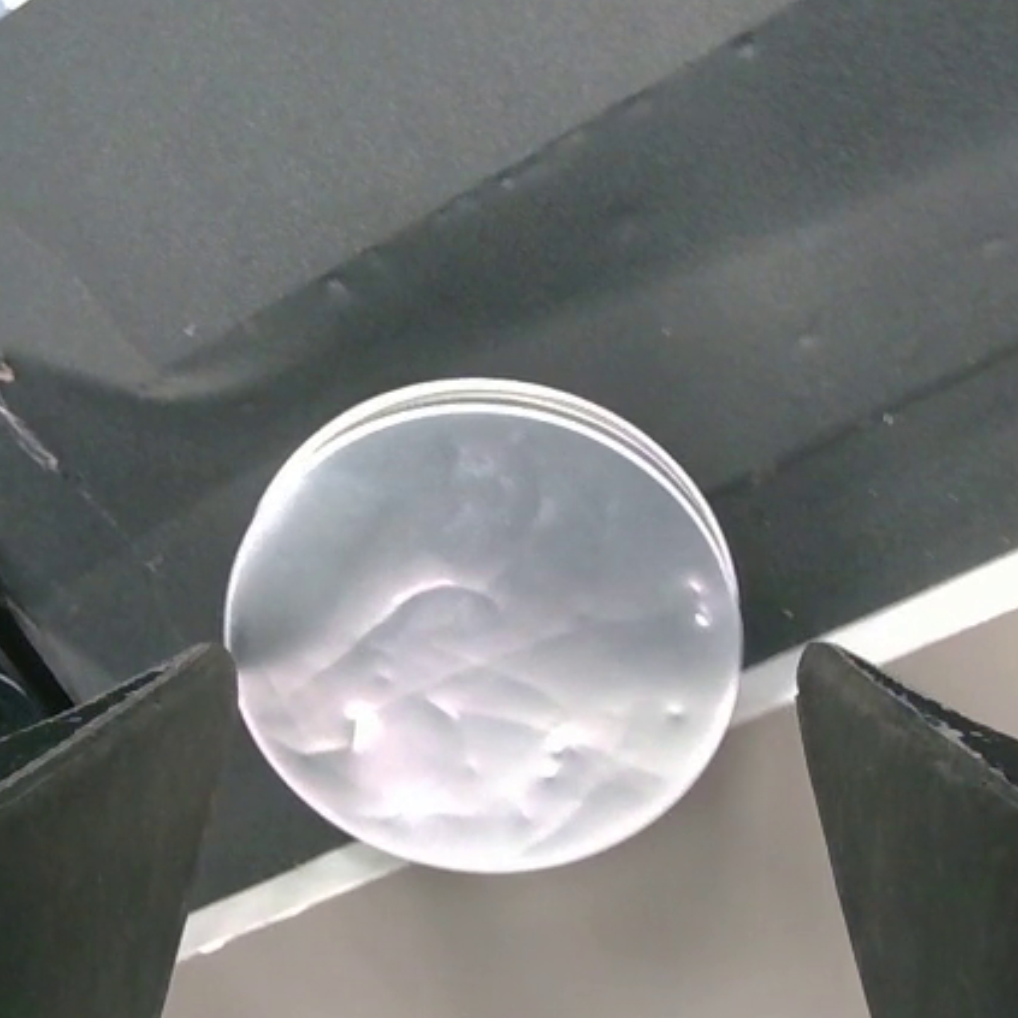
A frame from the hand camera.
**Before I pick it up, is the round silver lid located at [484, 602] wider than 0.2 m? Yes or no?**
No.

